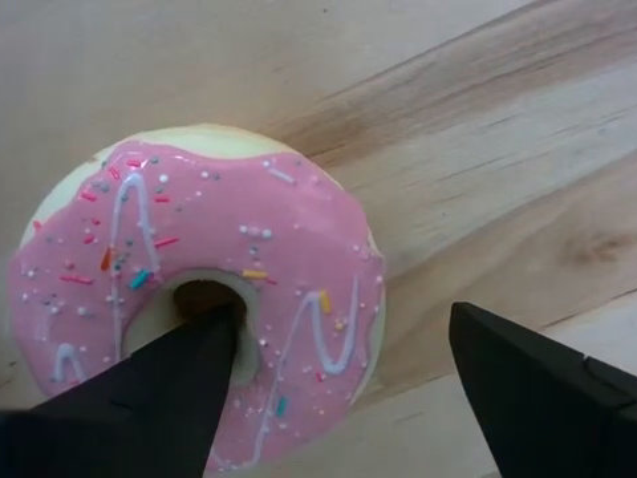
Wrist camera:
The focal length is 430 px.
Query: what depth is the surface at (114, 121) at
Measure in centimetres. Just the number.
Result: 9.8
Query: How far away from the viewer does the surface at (49, 264) sit (centimetres)? Just the number.
Result: 7.9
Query: How far from the camera would you say the surface at (191, 229) is (centimetres)? Just the number.
Result: 8.0
